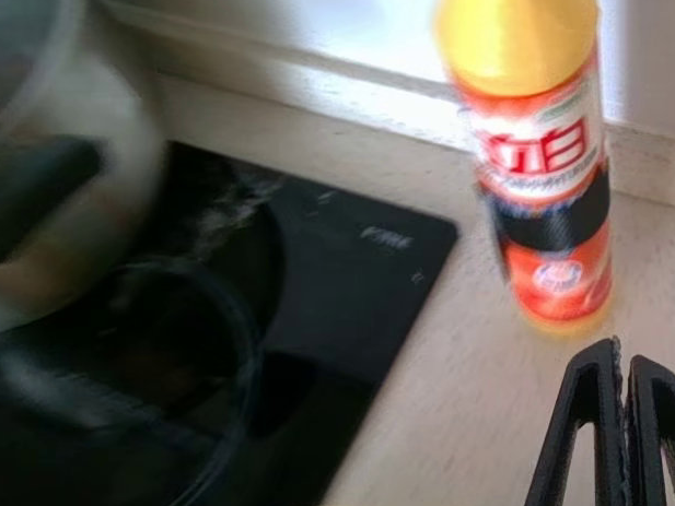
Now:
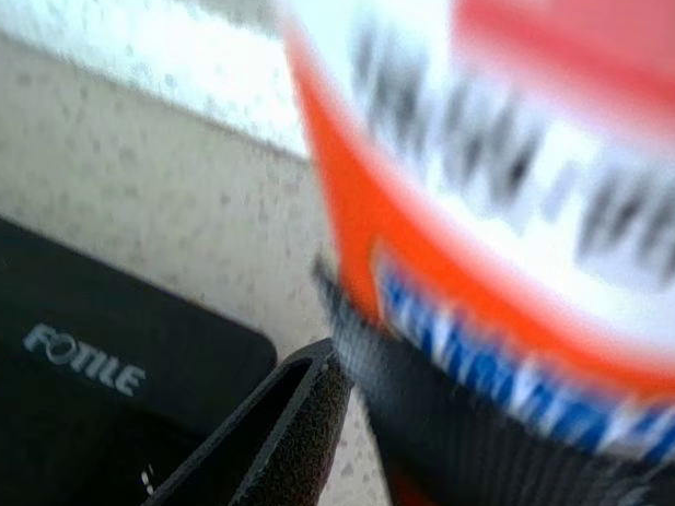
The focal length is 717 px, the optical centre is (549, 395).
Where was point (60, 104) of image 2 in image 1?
[354, 141]
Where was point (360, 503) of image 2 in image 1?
[498, 280]
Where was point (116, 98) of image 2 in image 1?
[376, 135]
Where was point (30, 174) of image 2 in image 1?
[348, 172]
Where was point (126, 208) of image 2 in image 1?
[389, 180]
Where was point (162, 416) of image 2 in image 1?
[419, 254]
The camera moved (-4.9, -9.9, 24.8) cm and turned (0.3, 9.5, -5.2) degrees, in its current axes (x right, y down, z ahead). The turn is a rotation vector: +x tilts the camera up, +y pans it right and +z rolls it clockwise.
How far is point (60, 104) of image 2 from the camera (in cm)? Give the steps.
Same point in image 1: (354, 141)
Lens distortion: small
Corrected for the turn = (354, 141) rotated by (-0.3, -9.5, 5.2) degrees = (246, 107)
Disparity in x = 246 - 60 = 186 px
Pixels from centre = 246 - 549 = -303 px
Depth = (focal length × move right - pixels from centre × move ahead) / disparity = (717 × (-4.9) - (-303) × 24.8) / 186 = (-3513.3 - (-7514.4)) / 186 = 4001.1 / 186 = 21.5 cm
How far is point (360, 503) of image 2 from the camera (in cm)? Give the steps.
Same point in image 1: (498, 280)
Lens distortion: small
Corrected for the turn = (498, 280) rotated by (-0.3, -9.5, 5.2) degrees = (387, 271)
Disparity in y = 271 - 503 = -232 px
Pixels from centre = 271 - 395 = -124 px
Depth = (focal length × move down - pixels from centre × move ahead) / disparity = (717 × (-9.9) - (-124) × 24.8) / (-232) = (-7098.3 - (-3075.2)) / (-232) = -4023.1 / (-232) = 17.3 cm
